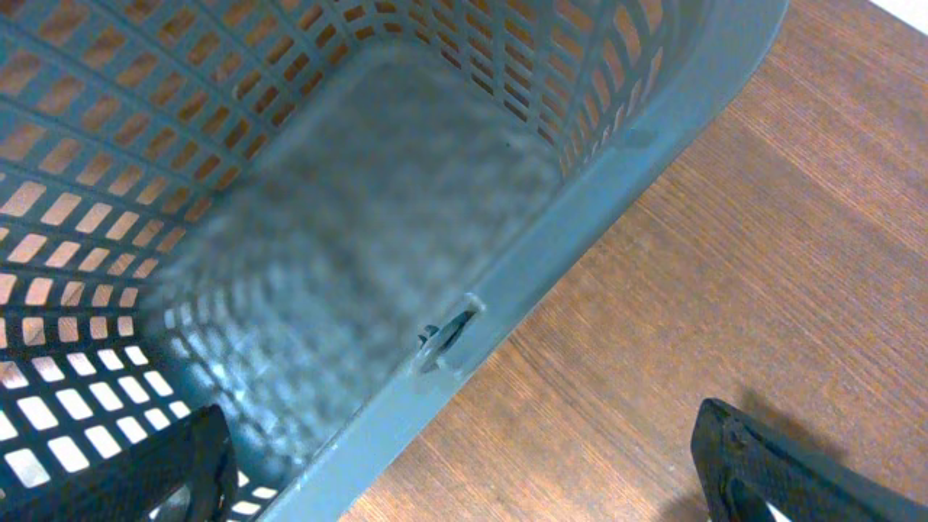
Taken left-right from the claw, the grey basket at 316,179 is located 13.1 centimetres left.
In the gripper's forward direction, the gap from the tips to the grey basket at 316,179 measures 33.0 centimetres.
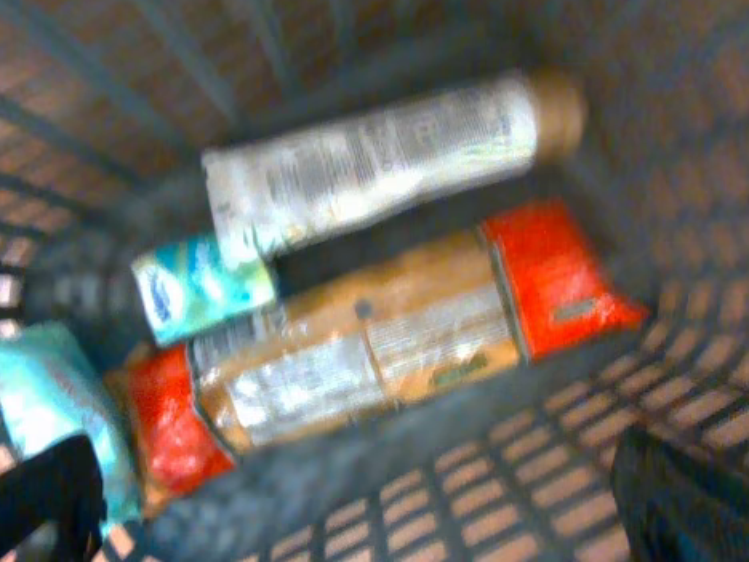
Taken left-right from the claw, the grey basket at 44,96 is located 12.7 centimetres left.
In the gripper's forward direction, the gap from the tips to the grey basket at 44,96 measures 14.7 centimetres.
